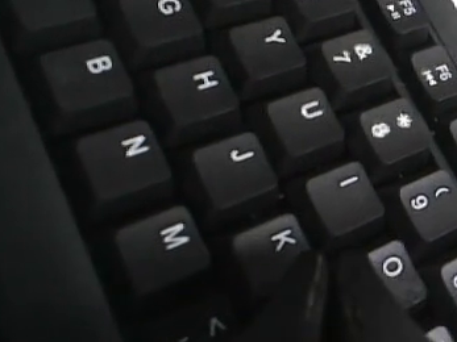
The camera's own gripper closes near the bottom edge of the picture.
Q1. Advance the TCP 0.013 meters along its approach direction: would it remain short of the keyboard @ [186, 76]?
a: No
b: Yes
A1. b

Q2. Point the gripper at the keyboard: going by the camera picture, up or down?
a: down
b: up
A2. b

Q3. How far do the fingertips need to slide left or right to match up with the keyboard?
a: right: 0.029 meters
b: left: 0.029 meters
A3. b

